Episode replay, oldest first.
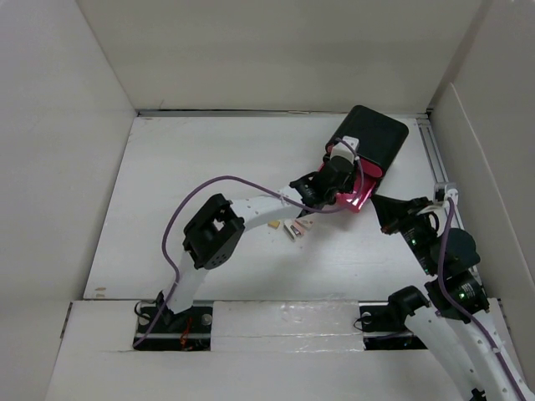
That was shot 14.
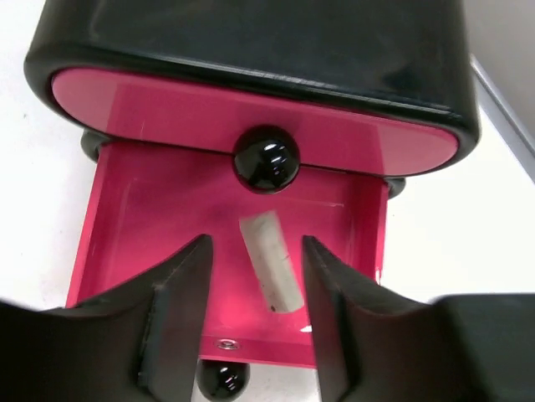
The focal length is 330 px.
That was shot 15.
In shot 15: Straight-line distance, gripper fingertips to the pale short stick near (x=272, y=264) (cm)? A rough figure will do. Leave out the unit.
3
